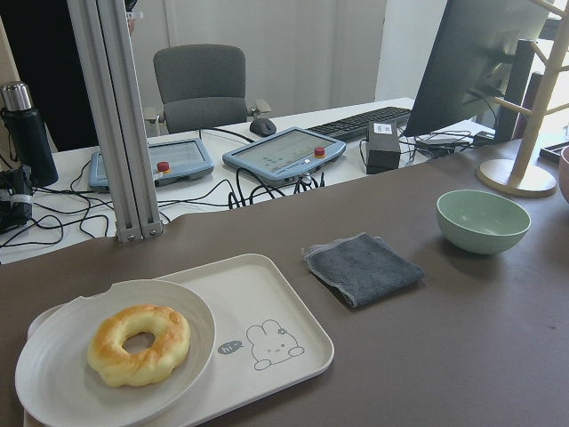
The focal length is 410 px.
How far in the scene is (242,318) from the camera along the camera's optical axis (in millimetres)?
506

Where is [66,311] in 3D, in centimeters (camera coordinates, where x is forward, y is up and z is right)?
(48.0, -11.1, -25.4)

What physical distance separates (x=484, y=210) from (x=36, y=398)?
0.66 m

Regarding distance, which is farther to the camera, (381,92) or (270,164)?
(381,92)

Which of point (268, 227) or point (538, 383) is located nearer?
point (538, 383)

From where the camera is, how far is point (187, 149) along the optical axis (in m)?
1.16

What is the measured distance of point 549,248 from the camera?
25.39 inches

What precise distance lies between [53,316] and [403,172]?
0.68m

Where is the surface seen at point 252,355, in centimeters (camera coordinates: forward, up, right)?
(45.9, -15.5, -3.6)

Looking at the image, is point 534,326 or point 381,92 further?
point 381,92

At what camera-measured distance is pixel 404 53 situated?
230.5 cm

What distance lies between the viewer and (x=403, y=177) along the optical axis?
85.0 centimetres

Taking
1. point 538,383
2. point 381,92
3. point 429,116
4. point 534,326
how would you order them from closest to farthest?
point 538,383 → point 534,326 → point 429,116 → point 381,92

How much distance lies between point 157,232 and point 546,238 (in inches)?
24.61

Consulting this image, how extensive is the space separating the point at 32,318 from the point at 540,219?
793mm

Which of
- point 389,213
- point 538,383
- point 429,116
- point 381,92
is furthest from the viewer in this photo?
point 381,92

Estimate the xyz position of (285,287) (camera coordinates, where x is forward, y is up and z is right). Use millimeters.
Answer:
(549, -95, 1)

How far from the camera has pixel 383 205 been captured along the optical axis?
74.9cm

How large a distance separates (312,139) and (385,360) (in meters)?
0.86

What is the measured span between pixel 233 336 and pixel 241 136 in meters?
0.92

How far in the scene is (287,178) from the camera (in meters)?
1.02

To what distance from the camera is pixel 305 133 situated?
1.27m

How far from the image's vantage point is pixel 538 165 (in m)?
0.92
